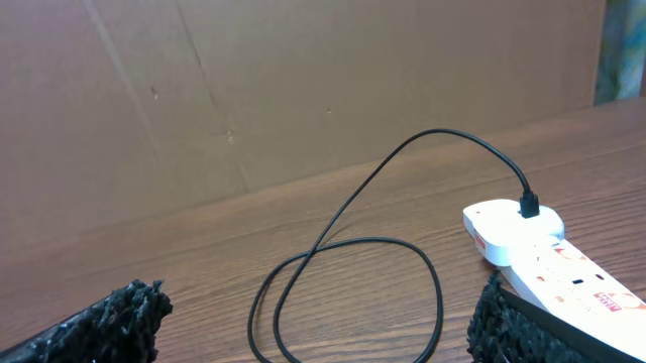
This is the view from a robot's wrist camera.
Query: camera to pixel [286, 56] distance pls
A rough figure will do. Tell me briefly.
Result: Somewhere near 22 inches.
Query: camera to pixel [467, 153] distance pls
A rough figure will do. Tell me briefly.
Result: Somewhere near 22 inches.
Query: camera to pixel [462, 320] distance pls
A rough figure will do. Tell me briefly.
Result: Somewhere near 11 inches.
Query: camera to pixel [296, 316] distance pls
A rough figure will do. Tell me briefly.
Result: Somewhere near 13 inches.
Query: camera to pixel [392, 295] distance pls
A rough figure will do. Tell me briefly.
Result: Somewhere near 13 inches.
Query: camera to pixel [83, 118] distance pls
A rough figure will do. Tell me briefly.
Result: Somewhere near 24 inches.
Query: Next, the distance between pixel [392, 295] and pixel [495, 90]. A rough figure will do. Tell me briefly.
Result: Straight line: 18 inches.
